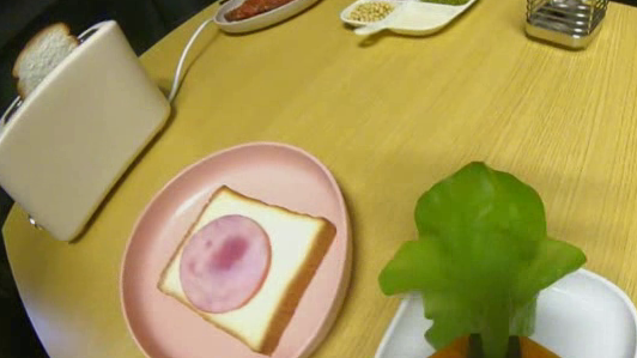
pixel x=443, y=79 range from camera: 35 cm.
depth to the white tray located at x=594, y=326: 16 cm.
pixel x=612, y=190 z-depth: 21 cm.
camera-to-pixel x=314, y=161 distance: 29 cm.
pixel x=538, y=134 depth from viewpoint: 27 cm.
